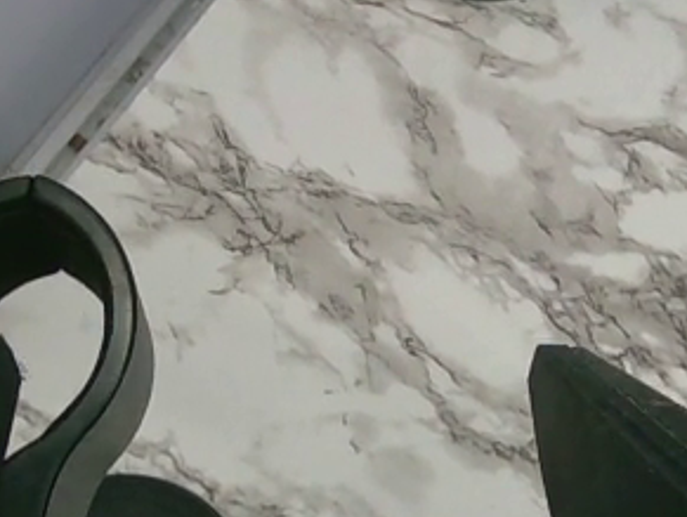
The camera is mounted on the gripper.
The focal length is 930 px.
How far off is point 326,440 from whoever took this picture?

around 39.4 centimeters

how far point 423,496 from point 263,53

around 23.8 centimeters

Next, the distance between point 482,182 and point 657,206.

around 9.1 centimeters

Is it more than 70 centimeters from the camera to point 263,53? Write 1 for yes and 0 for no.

0

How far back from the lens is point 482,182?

around 46.2 centimeters

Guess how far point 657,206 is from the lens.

around 47.0 centimeters

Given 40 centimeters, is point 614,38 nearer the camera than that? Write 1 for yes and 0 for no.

0

